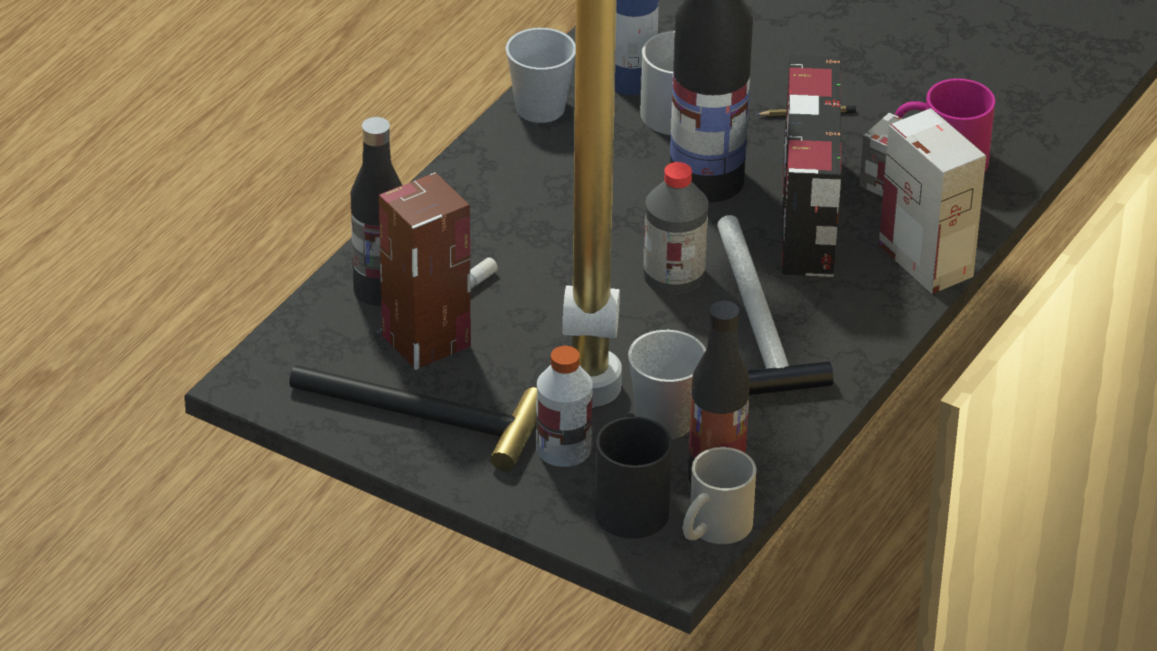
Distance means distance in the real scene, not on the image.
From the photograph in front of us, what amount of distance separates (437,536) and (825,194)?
3.128ft

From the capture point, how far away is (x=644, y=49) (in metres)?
4.46

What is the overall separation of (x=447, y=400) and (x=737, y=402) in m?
0.34

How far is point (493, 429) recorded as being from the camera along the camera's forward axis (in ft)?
13.30

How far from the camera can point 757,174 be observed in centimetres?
442.6

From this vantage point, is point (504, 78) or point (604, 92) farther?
point (504, 78)

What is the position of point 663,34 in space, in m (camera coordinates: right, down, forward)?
(0.101, -0.345, 4.483)

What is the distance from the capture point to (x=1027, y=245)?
17.737 feet

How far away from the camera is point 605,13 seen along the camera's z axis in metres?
3.75

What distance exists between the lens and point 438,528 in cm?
494.1

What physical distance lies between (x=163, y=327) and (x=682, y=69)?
4.008 ft

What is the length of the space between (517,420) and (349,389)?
0.625ft

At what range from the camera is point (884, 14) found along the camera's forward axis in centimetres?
467.3

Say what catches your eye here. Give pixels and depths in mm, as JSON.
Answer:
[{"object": "hammer", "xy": [765, 325], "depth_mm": 4178}, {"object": "box", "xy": [931, 200], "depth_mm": 4192}]

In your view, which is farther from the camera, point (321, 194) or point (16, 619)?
point (321, 194)

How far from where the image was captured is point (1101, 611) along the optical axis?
4.19 m

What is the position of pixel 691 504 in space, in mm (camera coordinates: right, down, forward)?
(116, 185, 3898)

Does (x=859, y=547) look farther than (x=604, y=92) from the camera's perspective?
Yes
